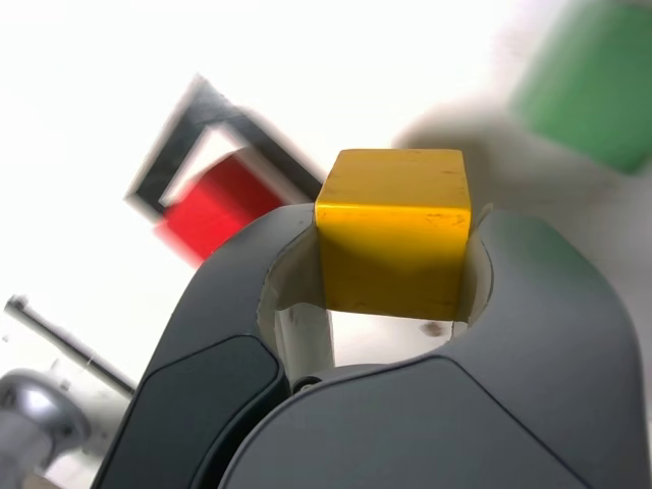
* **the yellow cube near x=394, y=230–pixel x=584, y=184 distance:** 12 centimetres.
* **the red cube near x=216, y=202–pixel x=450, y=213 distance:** 11 centimetres.
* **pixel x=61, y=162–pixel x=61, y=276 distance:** 10 centimetres.
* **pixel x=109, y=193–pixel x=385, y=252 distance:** 20 centimetres.
